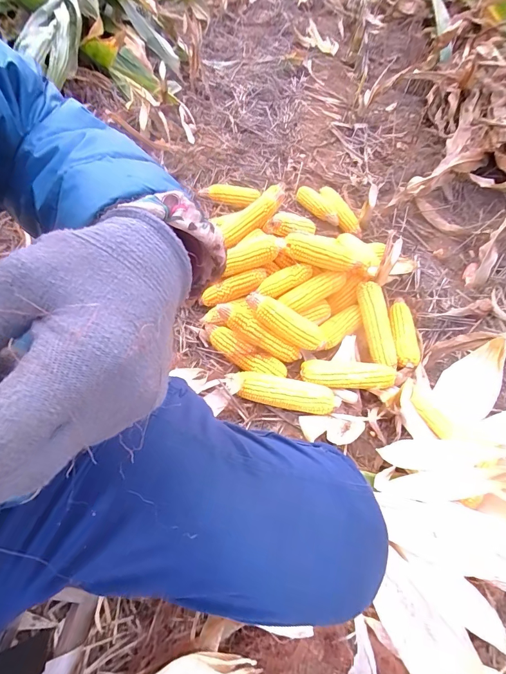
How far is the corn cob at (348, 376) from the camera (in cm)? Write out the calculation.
Opposite edges: (299, 372), (396, 378)
Physical size ~ 19.9 cm
Apparent size = sqrt((396 - 299)**2 + (378 - 372)**2) = 97 px
Focal length ~ 360 px
Distance = focal length * physical size / apparent size = 360 * 19.9 / 97 = 73.9 cm
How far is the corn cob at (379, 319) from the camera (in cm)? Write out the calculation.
Opposite edges: (367, 281), (385, 365)
Physical size ~ 19.4 cm
Apparent size = sqrt((385 - 367)**2 + (365 - 281)**2) = 86 px
Distance = focal length * physical size / apparent size = 360 * 19.4 / 86 = 81.2 cm
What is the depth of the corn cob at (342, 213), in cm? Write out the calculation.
Opposite edges: (327, 186), (355, 235)
Physical size ~ 16.7 cm
Apparent size = sqrt((355 - 327)**2 + (235 - 186)**2) = 56 px
Distance = focal length * physical size / apparent size = 360 * 16.7 / 56 = 107.4 cm
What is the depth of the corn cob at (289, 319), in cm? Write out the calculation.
Opposite edges: (246, 298), (323, 346)
Physical size ~ 18.3 cm
Apparent size = sqrt((323 - 246)**2 + (346 - 298)**2) = 91 px
Distance = focal length * physical size / apparent size = 360 * 18.3 / 91 = 72.4 cm
